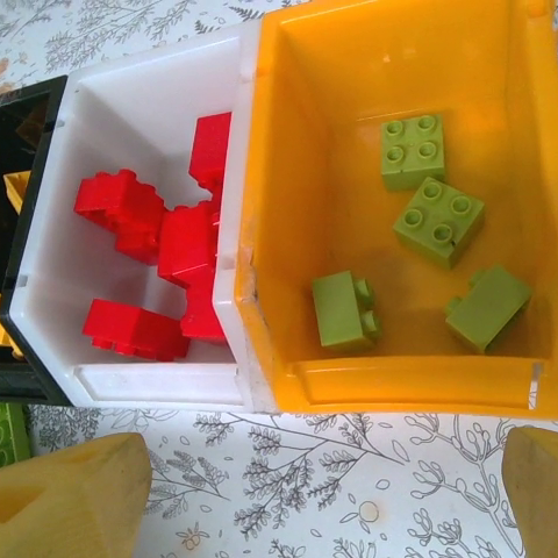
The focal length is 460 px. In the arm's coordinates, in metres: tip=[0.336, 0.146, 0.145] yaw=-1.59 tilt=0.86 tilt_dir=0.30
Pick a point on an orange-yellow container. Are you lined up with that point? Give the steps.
Orange-yellow container: at (410, 390)
Going straight down, the gripper lands at: (422, 449)
Error right in the image: about 0.004 m
Error up in the image: about 0.022 m
Image right, in the arm's axes = (cos(yaw), sin(yaw)) = (cos(-1.59), sin(-1.59)) = (-0.019, -1.000)
Image up, in the arm's axes = (-sin(yaw), cos(yaw)) = (1.000, -0.019)
Move = error right * image right + error up * image up = 0.004 * (-0.019, -1.000) + 0.022 * (1.000, -0.019) = (0.022, -0.004) m
New position = tip + move = (0.336, 0.146) + (0.022, -0.004) = (0.358, 0.142) m
Length of the move = sqrt(0.022^2 + (-0.004)^2) = 0.022 m
Lined up (within 0.02 m)? 0.022 >= 0.02, so no
